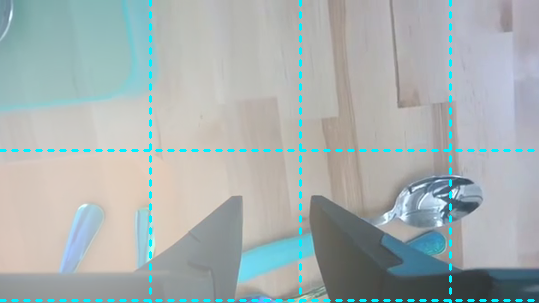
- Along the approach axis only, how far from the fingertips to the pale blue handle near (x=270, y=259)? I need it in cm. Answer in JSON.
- {"answer_cm": 8.4}
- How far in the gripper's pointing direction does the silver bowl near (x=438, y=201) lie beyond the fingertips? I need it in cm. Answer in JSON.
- {"answer_cm": 9.2}
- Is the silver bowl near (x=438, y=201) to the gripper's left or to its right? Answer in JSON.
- {"answer": "right"}
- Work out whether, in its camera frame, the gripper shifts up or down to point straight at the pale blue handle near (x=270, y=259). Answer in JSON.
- {"answer": "down"}
